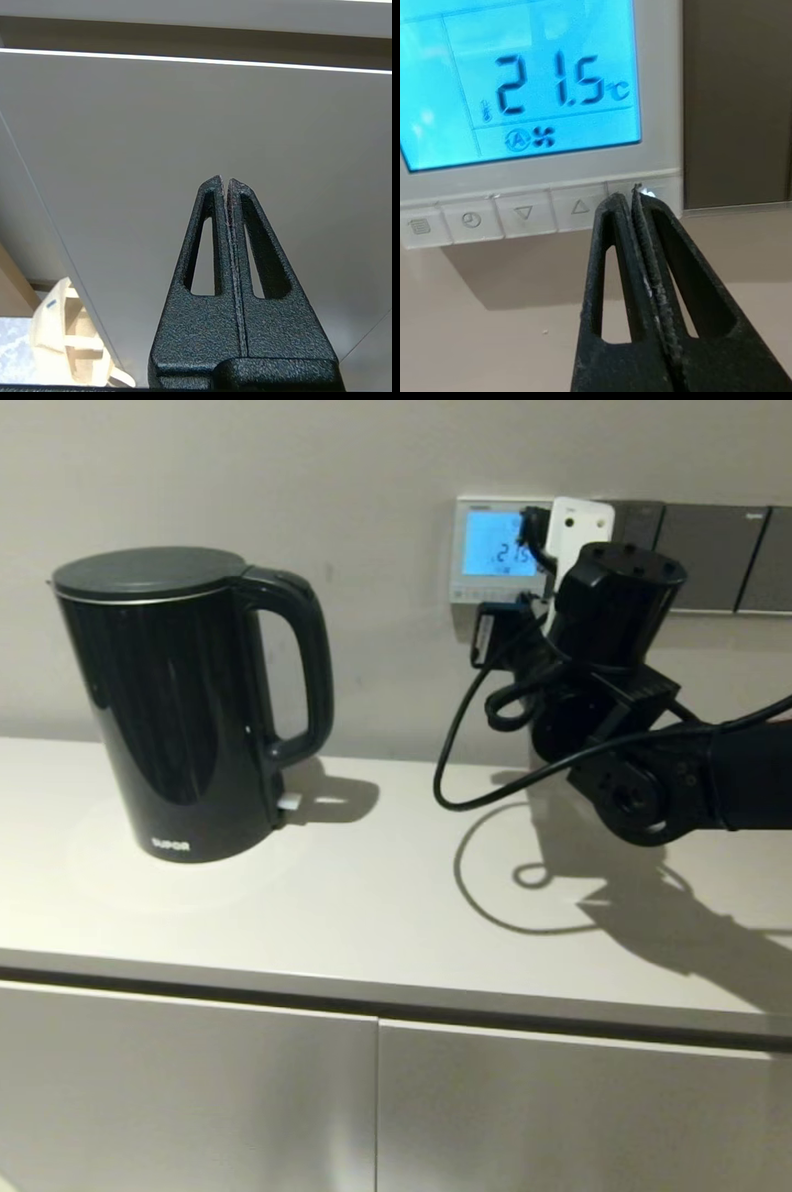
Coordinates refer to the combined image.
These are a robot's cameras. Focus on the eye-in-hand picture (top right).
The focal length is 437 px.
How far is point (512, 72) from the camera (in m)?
0.108
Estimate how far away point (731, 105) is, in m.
0.115
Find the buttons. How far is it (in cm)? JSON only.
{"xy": [537, 213], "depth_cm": 13.1}
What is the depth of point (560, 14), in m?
0.100
